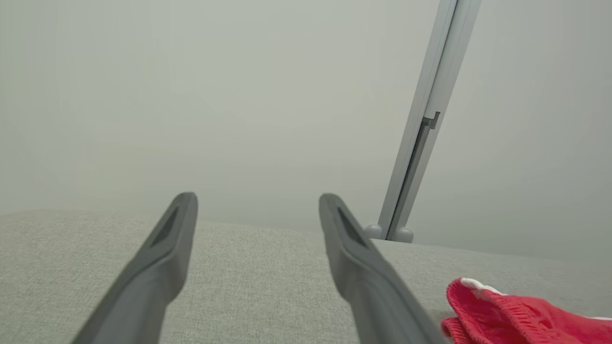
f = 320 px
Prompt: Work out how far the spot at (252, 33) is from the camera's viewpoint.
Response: 0.583 m

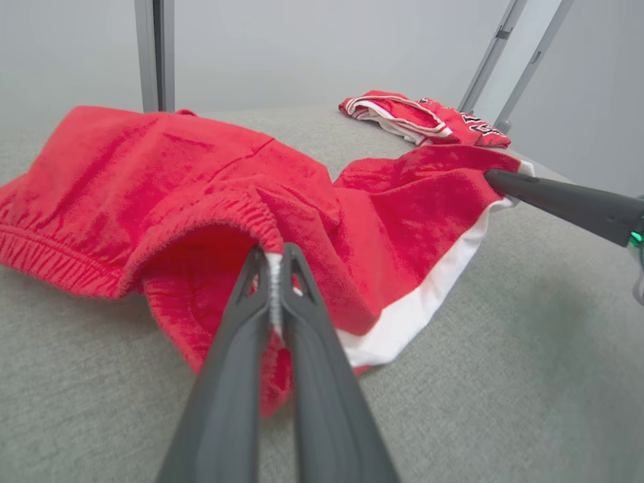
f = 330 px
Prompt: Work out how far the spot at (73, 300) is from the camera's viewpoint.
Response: 0.152 m

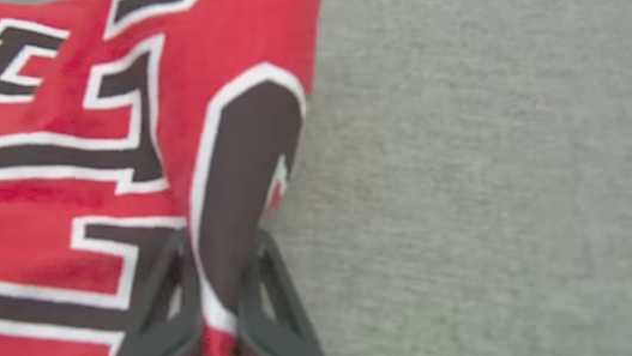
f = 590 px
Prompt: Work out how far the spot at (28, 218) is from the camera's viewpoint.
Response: 0.112 m

